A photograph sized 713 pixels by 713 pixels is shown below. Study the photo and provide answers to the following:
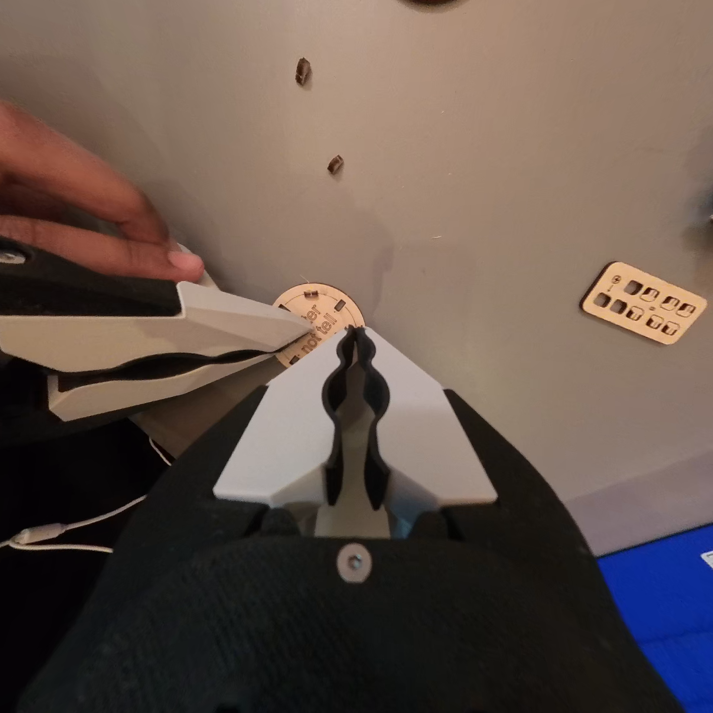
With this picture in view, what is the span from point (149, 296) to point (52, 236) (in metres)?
0.033

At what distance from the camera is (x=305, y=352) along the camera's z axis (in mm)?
164

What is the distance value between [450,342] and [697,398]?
0.469 ft

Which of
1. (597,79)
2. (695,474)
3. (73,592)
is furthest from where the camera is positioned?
(695,474)

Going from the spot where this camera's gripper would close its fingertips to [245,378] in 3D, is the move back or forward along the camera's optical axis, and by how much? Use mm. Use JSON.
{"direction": "forward", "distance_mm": 23}

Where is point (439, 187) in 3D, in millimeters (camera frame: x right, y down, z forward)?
(37, -74, 132)

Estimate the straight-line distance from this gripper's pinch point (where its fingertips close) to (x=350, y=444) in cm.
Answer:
8.1

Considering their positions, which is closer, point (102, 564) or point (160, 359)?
point (160, 359)

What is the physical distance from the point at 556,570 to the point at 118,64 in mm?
211

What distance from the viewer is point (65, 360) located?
0.294 ft

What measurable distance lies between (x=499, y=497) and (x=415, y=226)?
117 millimetres

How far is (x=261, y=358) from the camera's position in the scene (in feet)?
0.458

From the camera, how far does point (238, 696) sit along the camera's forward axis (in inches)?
1.47

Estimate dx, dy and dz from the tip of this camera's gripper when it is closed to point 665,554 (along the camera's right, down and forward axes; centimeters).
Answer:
(20.9, 14.9, 5.0)

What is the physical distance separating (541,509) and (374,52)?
0.523 feet

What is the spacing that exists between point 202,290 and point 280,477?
0.074m

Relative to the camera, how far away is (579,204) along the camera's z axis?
0.431ft

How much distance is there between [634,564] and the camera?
0.208 m

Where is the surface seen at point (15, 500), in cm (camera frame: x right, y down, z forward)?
(-16.8, 7.1, 14.8)

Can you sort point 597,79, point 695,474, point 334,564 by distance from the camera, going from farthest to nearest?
point 695,474 > point 597,79 > point 334,564

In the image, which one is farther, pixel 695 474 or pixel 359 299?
pixel 695 474

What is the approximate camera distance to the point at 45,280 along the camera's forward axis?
0.230ft

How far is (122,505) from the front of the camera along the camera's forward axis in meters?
0.185

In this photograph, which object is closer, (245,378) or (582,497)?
(245,378)

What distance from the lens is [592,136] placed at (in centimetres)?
12.1

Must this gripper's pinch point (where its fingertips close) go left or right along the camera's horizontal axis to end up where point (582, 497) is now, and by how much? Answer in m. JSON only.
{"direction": "right", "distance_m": 0.152}

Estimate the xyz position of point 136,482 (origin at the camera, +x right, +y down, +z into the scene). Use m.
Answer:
(-0.141, 0.081, 0.192)
